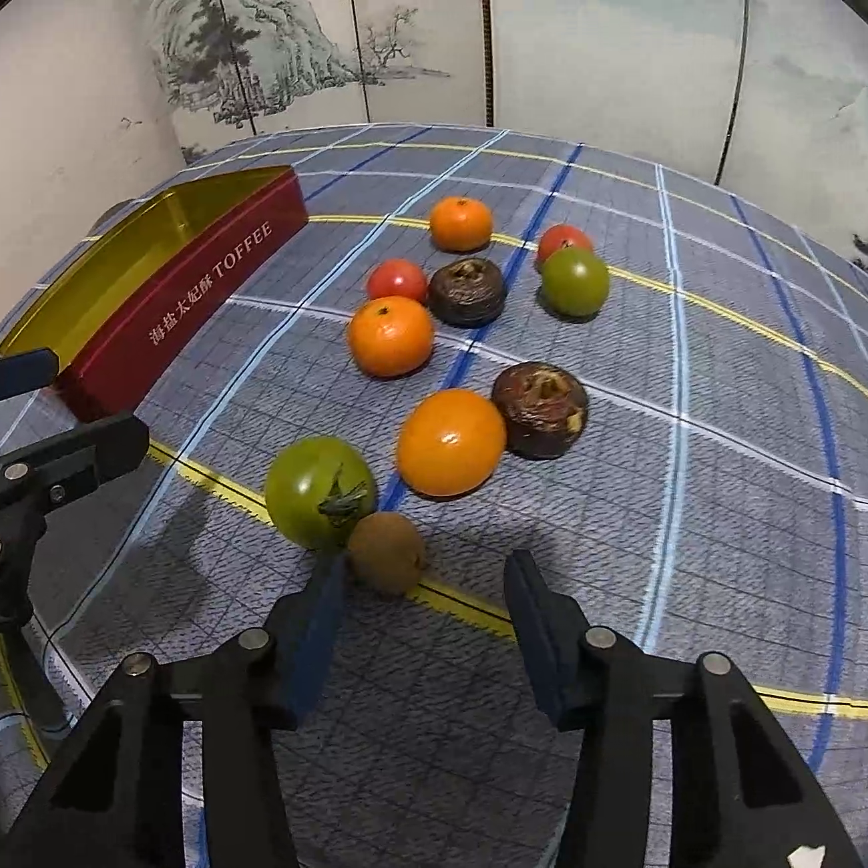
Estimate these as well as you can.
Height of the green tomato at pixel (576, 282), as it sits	3 cm.
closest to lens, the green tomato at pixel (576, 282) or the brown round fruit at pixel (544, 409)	The brown round fruit.
